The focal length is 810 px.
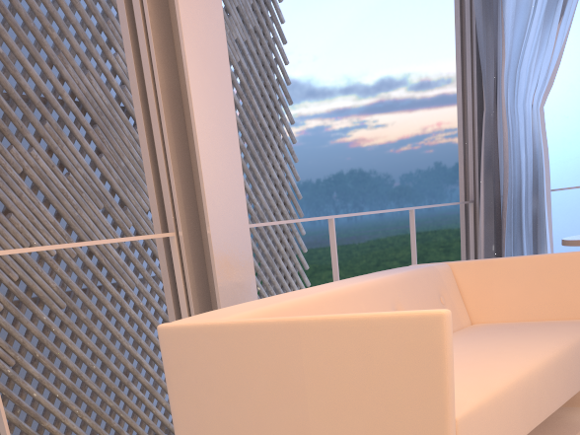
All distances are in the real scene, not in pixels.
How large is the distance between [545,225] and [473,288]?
1437 millimetres

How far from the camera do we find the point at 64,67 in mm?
4047

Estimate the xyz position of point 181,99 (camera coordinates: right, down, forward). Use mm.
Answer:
(-234, -230, 2016)

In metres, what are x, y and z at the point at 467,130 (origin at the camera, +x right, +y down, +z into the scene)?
(0.69, -0.31, 3.58)

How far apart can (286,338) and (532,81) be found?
8.13 ft

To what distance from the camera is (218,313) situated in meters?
1.41

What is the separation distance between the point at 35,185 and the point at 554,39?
2.12 m

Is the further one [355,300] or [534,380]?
[355,300]

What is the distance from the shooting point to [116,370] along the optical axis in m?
3.99

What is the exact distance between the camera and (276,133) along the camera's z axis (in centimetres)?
583

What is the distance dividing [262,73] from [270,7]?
417 mm

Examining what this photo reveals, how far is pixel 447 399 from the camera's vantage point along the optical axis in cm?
109

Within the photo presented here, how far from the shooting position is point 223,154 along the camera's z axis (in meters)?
1.99

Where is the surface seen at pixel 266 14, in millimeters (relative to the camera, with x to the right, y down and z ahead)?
(-138, -1116, 5862)

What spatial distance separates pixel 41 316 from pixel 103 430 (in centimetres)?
60

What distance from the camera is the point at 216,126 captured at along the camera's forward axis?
1.98 m

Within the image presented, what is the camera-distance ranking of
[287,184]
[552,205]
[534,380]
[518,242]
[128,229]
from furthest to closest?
[552,205] → [287,184] → [128,229] → [518,242] → [534,380]

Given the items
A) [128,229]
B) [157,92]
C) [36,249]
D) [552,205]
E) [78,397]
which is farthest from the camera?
[552,205]

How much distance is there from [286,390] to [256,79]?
4565 mm

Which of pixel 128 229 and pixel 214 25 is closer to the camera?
pixel 214 25

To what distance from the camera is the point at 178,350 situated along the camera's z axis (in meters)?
1.33

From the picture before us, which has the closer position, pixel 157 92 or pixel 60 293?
pixel 157 92

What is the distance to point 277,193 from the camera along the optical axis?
18.8 ft
